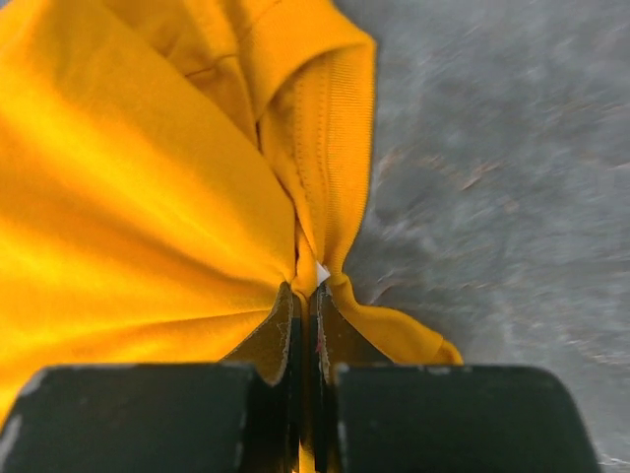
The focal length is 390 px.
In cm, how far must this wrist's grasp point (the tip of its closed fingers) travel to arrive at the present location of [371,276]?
2.5

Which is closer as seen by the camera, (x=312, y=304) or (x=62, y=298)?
(x=312, y=304)

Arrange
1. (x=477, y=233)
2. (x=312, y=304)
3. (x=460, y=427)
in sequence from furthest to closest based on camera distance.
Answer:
(x=477, y=233)
(x=312, y=304)
(x=460, y=427)

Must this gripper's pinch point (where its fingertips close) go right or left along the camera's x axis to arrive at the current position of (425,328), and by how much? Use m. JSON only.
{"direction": "right", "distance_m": 0.045}

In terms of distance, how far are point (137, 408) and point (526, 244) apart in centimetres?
14.1

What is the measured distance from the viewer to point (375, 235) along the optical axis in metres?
0.144

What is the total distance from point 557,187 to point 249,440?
5.38 inches

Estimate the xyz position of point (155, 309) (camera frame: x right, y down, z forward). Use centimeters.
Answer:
(-5.9, 2.7, 14.2)

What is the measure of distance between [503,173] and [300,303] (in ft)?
0.272

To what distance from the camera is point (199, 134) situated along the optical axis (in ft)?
0.434

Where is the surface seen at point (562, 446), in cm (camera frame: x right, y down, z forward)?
(1.9, 1.6, 3.0)

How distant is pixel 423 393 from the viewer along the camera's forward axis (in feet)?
0.106

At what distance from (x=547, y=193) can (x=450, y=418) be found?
0.127 meters

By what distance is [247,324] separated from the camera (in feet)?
0.475

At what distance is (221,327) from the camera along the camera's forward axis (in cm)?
14.6

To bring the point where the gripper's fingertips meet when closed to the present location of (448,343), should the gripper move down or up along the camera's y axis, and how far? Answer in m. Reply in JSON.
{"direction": "down", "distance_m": 0.021}

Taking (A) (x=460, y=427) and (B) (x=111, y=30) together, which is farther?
(B) (x=111, y=30)

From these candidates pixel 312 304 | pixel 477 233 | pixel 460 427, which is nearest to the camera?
pixel 460 427

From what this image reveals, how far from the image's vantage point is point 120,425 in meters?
0.031

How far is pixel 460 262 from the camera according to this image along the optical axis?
0.471 feet

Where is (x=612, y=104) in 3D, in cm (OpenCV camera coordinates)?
(9.6, -4.3, 12.2)

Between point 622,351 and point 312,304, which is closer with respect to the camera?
point 312,304

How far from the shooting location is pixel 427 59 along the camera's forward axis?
0.125 metres

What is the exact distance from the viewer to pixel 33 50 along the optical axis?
122mm

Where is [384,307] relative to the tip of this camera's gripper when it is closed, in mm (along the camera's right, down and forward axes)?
(30, 7, 1)

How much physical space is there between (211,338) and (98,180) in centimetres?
7.0

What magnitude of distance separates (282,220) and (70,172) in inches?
3.01
